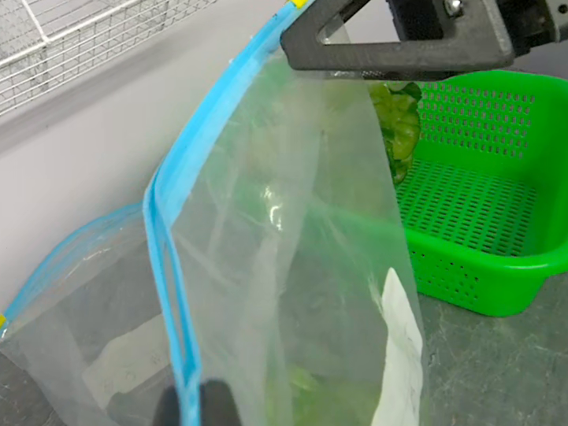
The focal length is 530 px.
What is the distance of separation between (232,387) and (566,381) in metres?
0.444

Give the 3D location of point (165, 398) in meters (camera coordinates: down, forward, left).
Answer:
(0.028, 0.092, 0.020)

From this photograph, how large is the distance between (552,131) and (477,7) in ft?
1.480

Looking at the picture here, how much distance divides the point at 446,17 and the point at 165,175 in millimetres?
142

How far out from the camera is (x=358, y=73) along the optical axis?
0.211 m

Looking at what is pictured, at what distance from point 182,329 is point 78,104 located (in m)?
0.533

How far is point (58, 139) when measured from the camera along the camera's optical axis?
54.8cm

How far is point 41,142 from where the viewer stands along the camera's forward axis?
0.534m

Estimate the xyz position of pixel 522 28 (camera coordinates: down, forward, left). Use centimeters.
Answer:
(-6.5, 20.6, -8.5)

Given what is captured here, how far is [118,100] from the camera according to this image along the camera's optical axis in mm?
581

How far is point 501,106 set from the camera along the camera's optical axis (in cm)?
60.9

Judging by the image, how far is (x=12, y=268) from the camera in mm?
572

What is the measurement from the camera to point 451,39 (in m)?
0.196

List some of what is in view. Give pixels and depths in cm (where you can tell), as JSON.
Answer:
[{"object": "green basket", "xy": [566, 237], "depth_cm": 46.2}, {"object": "yellow slider", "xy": [299, 0]}]

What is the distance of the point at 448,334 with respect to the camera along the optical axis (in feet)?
1.676
